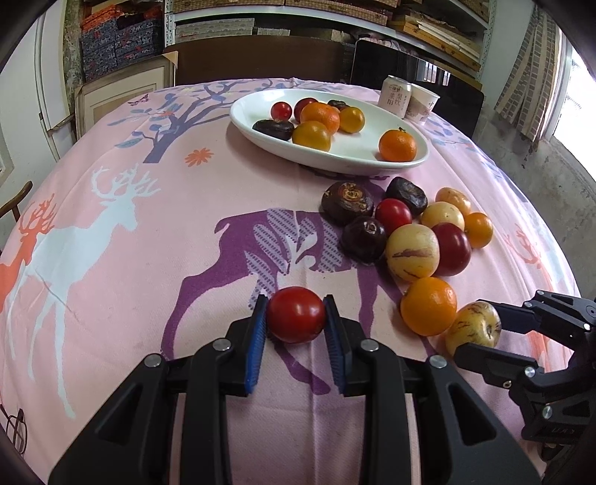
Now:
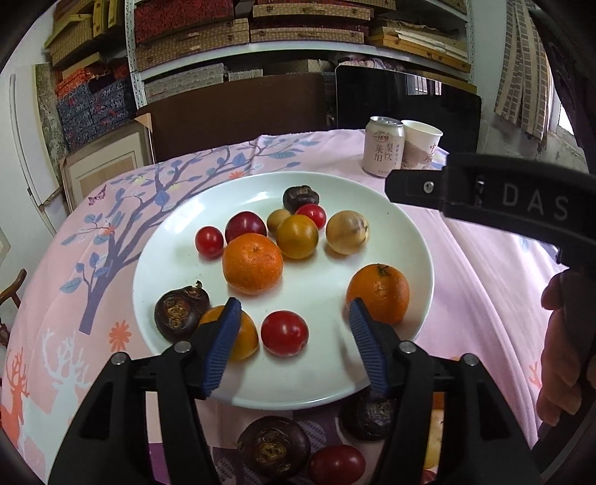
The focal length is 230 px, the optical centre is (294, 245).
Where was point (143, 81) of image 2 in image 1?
[176, 22]
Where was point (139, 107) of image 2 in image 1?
[167, 45]
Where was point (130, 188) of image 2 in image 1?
[181, 93]
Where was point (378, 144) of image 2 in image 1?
[392, 93]
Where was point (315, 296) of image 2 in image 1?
[356, 148]
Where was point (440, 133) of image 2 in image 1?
[438, 97]
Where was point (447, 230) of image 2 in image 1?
[437, 151]
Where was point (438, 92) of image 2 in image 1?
[445, 83]
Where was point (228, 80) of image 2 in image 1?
[257, 33]
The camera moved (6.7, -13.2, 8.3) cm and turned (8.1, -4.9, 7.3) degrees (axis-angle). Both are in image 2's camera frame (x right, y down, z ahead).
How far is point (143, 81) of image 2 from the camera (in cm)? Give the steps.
In image 1: (176, 22)
Lens distortion: too large to triangulate
Depth: about 68.4 cm
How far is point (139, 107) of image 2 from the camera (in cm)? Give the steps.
In image 1: (167, 45)
Lens distortion: too large to triangulate
Depth: about 74.8 cm
